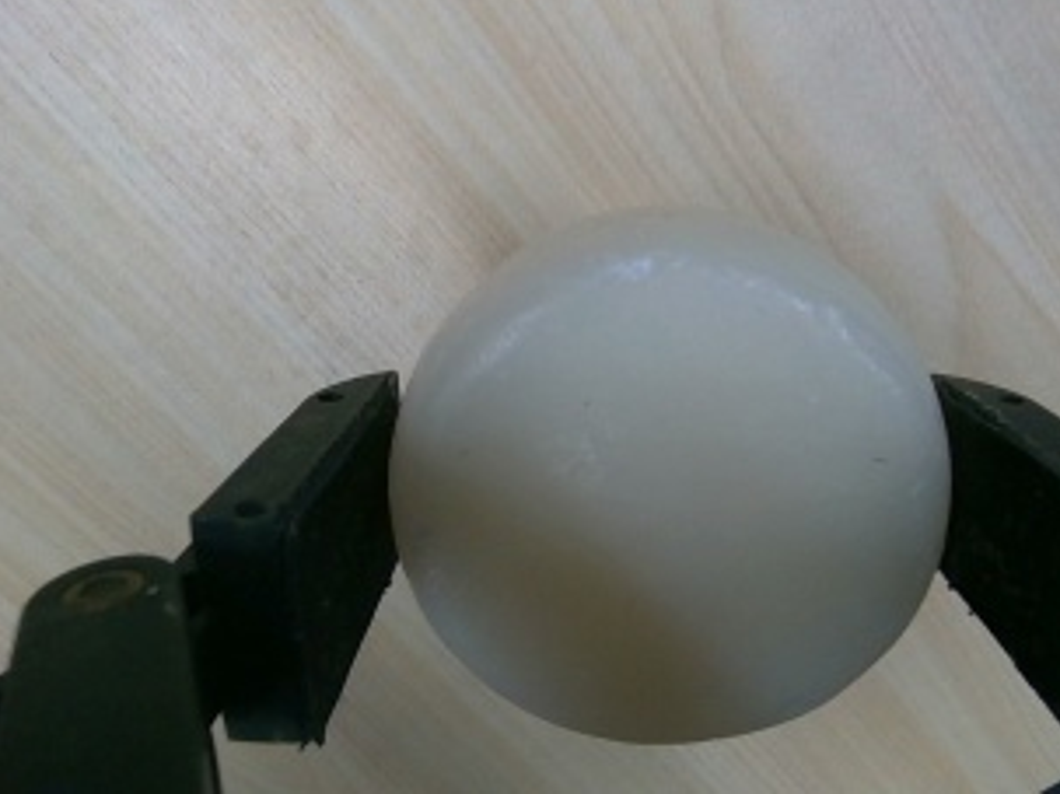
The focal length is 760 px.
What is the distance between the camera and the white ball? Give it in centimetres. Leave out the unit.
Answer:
7.8
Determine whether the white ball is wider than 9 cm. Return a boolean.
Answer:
false
